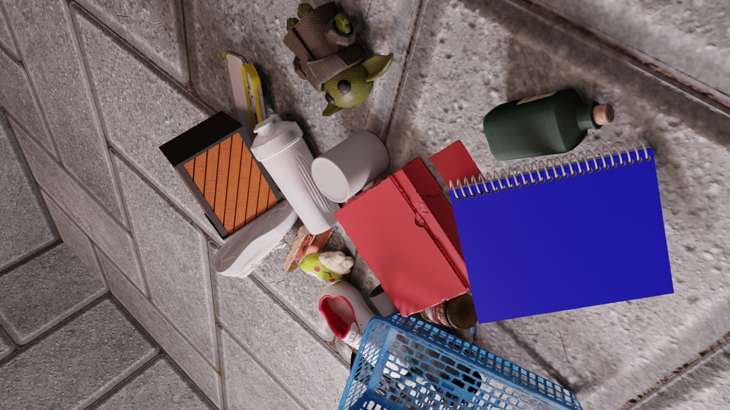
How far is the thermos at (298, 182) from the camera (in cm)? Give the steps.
Opposite edges: (264, 119), (330, 229)
True size across the line of sight ≈ 23.2 cm
Size in the image = √((330 - 264)² + (229 - 119)²) = 128 px
Focal length ≈ 520 px
Depth = focal length × true size / size in the image = 520 × 23.2 / 128 = 94.2 cm
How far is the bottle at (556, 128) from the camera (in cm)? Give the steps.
Opposite edges: (486, 138), (613, 109)
True size across the line of sight ≈ 14.2 cm
Size in the image = √((613 - 486)² + (138 - 109)²) = 130 px
Depth = focal length × true size / size in the image = 520 × 14.2 / 130 = 56.8 cm
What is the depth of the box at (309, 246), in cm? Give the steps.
Opposite edges: (285, 271), (332, 228)
True size across the line of sight ≈ 13.1 cm
Size in the image = √((332 - 285)² + (271 - 228)²) = 64 px
Depth = focal length × true size / size in the image = 520 × 13.1 / 64 = 106.4 cm
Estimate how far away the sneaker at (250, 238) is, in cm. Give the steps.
Opposite edges: (218, 273), (293, 208)
True size across the line of sight ≈ 20.6 cm
Size in the image = √((293 - 218)² + (273 - 208)²) = 99 px
Depth = focal length × true size / size in the image = 520 × 20.6 / 99 = 108.2 cm
